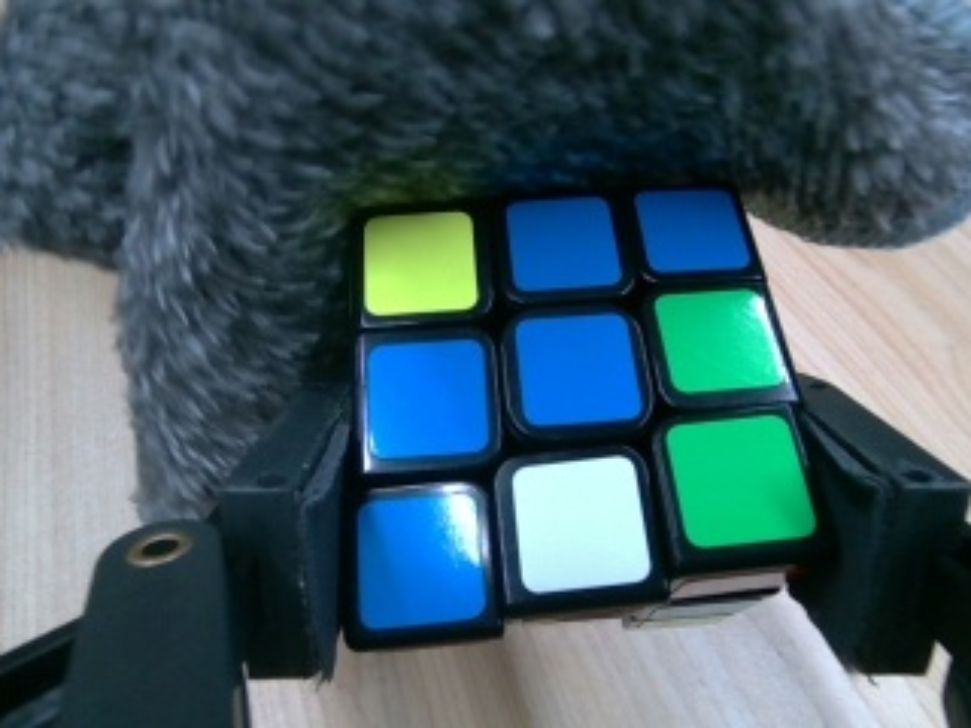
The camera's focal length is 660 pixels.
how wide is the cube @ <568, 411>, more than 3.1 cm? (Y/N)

Y

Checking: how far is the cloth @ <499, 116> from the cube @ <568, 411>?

4.4 cm

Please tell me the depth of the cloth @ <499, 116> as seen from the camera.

9.4 cm

